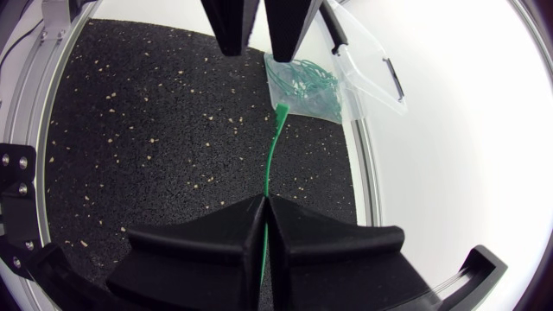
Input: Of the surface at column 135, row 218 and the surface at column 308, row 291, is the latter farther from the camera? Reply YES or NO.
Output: NO
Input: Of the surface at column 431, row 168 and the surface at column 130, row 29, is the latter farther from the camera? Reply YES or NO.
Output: NO
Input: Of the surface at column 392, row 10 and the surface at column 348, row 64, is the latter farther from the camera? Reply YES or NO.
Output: NO
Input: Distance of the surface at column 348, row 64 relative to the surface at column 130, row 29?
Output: 12.8 inches
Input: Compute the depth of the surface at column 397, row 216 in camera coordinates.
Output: 17.9 inches
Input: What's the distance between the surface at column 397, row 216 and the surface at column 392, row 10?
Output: 25.7 inches
